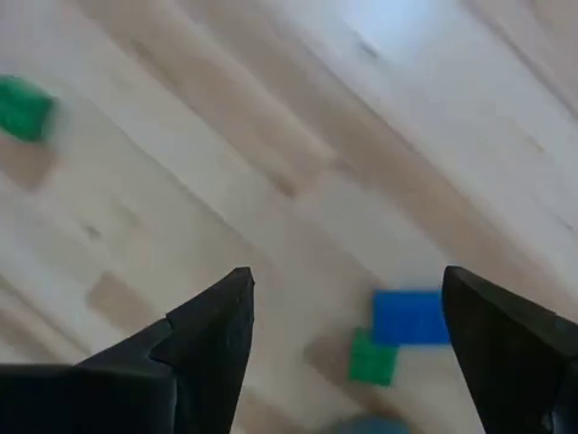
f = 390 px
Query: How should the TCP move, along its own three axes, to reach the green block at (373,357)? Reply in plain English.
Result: It needs 3.4 cm to the right, 12.6 cm down and 12.2 cm forward.
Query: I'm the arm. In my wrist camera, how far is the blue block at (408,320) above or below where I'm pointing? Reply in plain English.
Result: Moving 9.3 cm down aligns it.
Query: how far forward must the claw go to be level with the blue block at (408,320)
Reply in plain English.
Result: Close to 11.8 cm.
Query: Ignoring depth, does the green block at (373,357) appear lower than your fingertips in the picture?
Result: Yes.
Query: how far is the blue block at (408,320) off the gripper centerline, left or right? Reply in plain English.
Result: For the blue block at (408,320): 5.4 cm to the right.
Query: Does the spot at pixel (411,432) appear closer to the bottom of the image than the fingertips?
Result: Yes.
